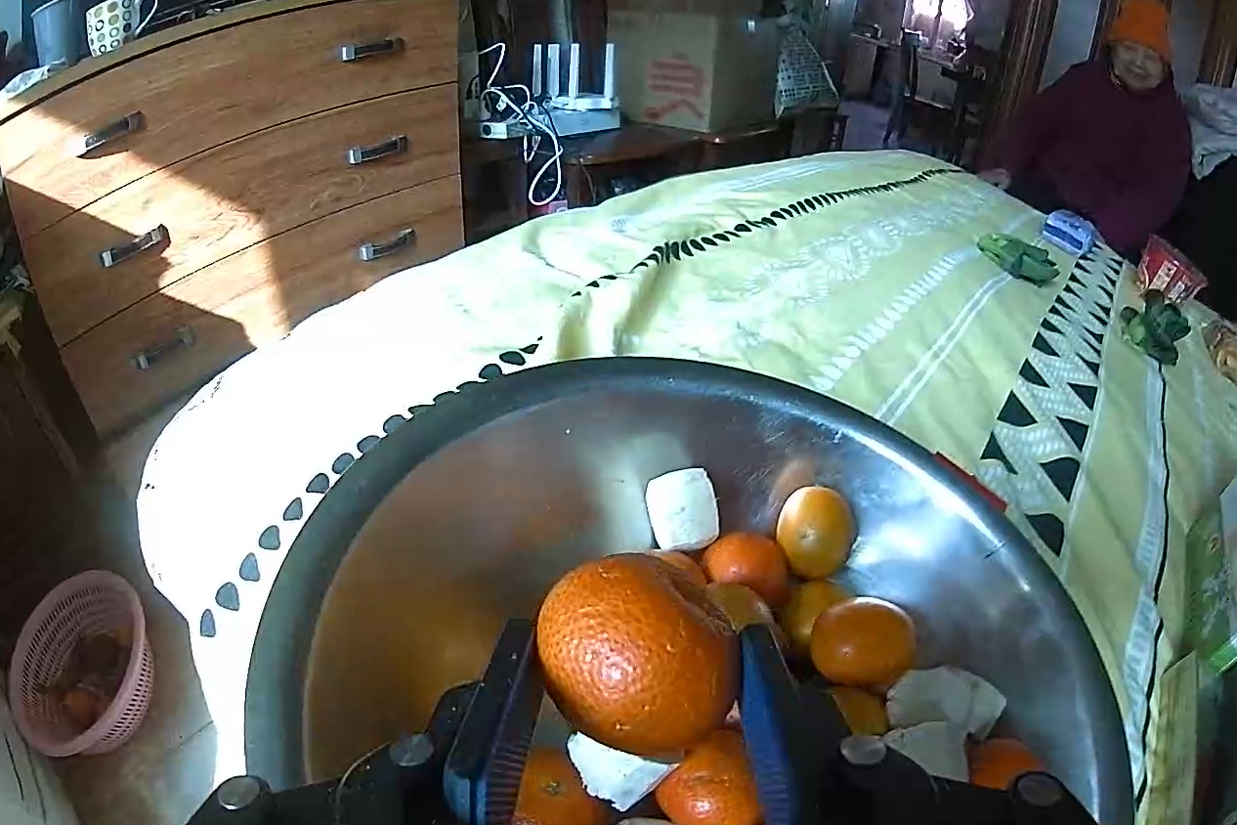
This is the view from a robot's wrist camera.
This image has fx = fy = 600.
**Question:** the large orange, width
Roughly is fine.
**Answer:** 3 centimetres

**Question:** When you look at this photo, can you tell me which of the two, the steel bowl or the yellow-covered bed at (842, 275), is positioned farther away from the camera that took it?
**Answer:** the yellow-covered bed

**Question:** please estimate depth for the large orange
Roughly is fine.
**Answer:** 10 centimetres

